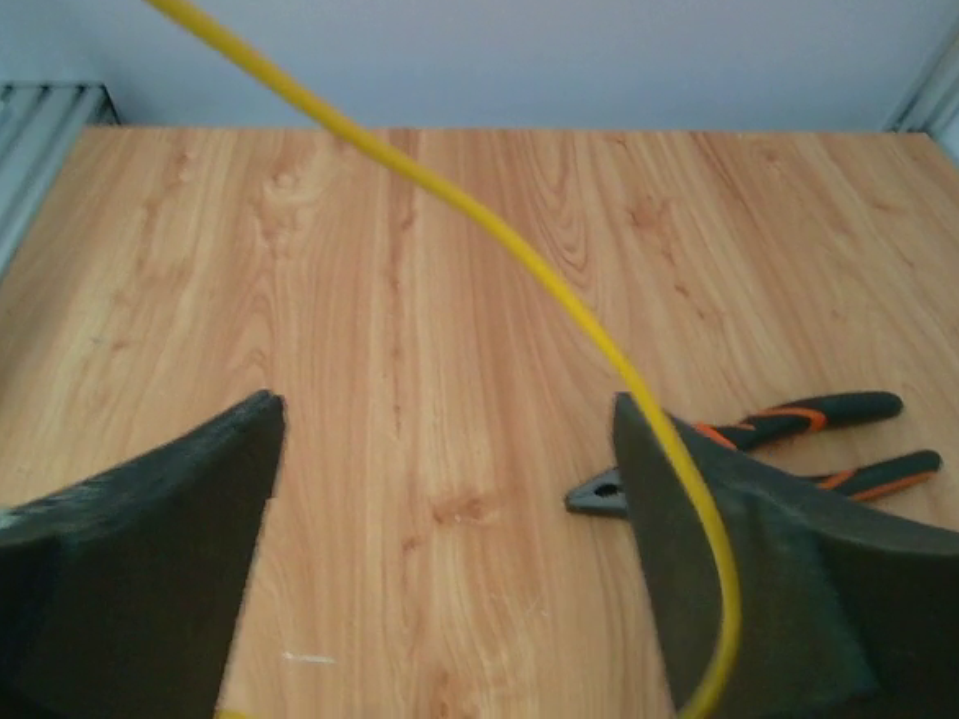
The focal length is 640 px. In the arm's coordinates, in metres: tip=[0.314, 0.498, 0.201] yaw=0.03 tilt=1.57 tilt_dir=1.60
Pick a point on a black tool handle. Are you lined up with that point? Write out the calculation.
Black tool handle: at (812, 415)
Where the gripper would land if lowered vertically: (409, 621)
Gap right in the picture ≈ 0.212 m
Gap up in the picture ≈ 0.098 m
Picture right, in the arm's axes = (cos(yaw), sin(yaw)) = (cos(0.03), sin(0.03)) = (1.000, 0.030)
Picture up, in the arm's axes = (-sin(yaw), cos(yaw)) = (-0.030, 1.000)
Move = gap right × picture right + gap up × picture up = 0.212 × (1.000, 0.030) + 0.098 × (-0.030, 1.000) = (0.209, 0.104) m
New position = tip + move = (0.314, 0.498) + (0.209, 0.104) = (0.523, 0.602) m
Distance to move = √(0.209² + 0.104²) = 0.233 m
Lined up (within 0.02 m)? 0.233 ≥ 0.02, so no
